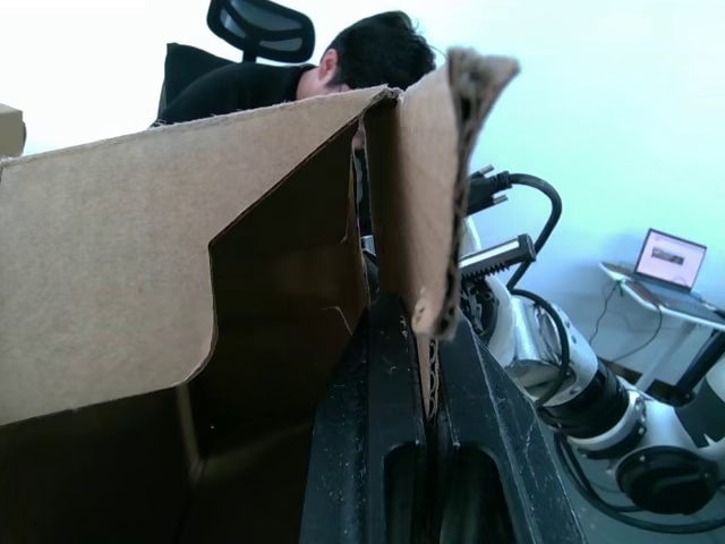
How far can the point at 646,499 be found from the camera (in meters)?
0.343

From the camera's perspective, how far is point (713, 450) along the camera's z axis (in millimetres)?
322

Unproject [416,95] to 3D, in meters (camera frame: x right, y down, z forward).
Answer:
(0.008, -0.026, 0.065)

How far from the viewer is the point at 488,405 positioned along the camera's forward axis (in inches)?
2.48

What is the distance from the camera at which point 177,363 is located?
69mm

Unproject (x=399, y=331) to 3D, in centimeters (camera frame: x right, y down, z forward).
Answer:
(0.6, 1.0, 7.5)

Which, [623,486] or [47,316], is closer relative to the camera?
[47,316]

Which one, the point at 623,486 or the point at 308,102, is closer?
the point at 308,102

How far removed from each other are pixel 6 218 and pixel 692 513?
0.449 meters

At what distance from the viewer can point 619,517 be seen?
0.369 metres

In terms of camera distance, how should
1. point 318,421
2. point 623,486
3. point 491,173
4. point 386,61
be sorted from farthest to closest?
1. point 386,61
2. point 623,486
3. point 491,173
4. point 318,421

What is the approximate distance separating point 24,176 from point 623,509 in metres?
0.454

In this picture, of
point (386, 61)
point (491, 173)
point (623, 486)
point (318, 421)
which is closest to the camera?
point (318, 421)

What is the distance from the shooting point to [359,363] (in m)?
0.072

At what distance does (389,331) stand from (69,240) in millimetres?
53

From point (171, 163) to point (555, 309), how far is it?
1.045 feet

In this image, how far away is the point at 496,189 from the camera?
0.254m

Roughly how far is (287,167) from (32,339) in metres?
0.048

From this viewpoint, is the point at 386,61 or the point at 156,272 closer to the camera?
the point at 156,272

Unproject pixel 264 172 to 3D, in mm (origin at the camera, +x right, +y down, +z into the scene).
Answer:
(-15, -15, 68)

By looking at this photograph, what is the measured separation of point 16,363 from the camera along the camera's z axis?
2.74 inches

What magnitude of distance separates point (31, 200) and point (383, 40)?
955mm

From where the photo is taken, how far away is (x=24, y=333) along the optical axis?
2.73 inches
